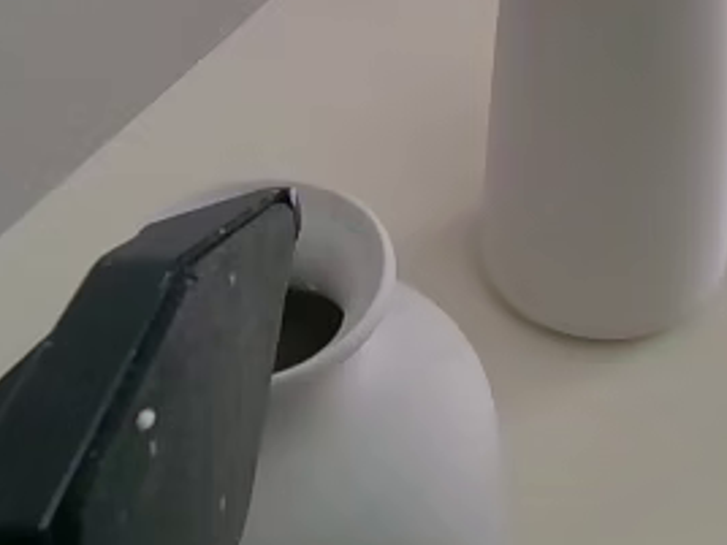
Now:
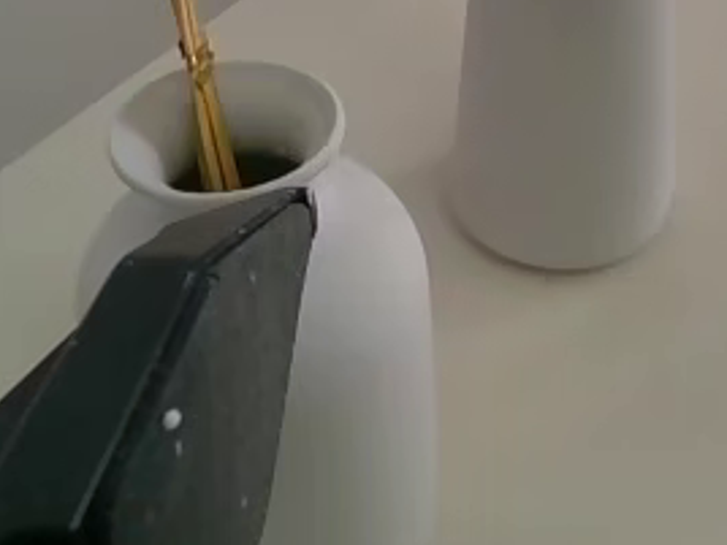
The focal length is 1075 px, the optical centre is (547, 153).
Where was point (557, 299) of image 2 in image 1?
[615, 374]
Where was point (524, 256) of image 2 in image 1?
[575, 327]
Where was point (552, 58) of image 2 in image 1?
[601, 114]
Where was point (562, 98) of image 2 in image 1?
[615, 157]
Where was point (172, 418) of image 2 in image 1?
on the gripper
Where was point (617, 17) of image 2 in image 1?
[674, 63]
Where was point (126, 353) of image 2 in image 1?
on the gripper
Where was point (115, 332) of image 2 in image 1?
on the gripper
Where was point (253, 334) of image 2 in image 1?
on the gripper
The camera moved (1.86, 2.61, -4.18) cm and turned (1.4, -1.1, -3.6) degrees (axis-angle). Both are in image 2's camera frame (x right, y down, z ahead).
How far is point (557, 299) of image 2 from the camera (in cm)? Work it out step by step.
In image 1: (615, 374)
Lens distortion: small
With the camera's turn undone = (615, 374) rotated by (-1.4, 1.1, 3.6) degrees = (621, 406)
Disparity in y = 406 - 299 = 107 px
Pixels from centre = 406 - 153 = 253 px
Depth = (focal length * move down - pixels from centre * move ahead) / disparity = (1075 * 2.61 - 253 * (-4.18)) / 107 = (2805.75 - (-1057.54)) / 107 = 3863.29 / 107 = 36.1 cm
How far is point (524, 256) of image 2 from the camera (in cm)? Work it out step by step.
In image 1: (575, 327)
Lens distortion: small
With the camera's turn undone = (575, 327) rotated by (-1.4, 1.1, 3.6) degrees = (584, 356)
Disparity in y = 356 - 256 = 100 px
Pixels from centre = 356 - 153 = 203 px
Depth = (focal length * move down - pixels from centre * move ahead) / disparity = (1075 * 2.61 - 203 * (-4.18)) / 100 = (2805.75 - (-848.54)) / 100 = 3654.29 / 100 = 36.5 cm
